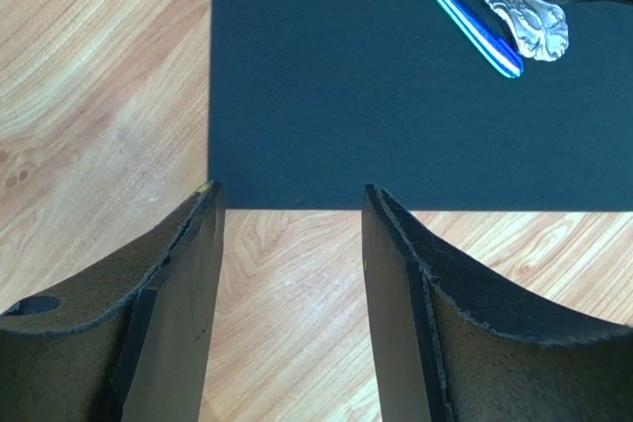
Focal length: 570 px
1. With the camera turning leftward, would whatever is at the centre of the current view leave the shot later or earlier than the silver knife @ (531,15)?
Later.
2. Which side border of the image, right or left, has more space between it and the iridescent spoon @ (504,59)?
Left.
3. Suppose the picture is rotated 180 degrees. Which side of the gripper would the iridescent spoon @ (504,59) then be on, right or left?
Left.
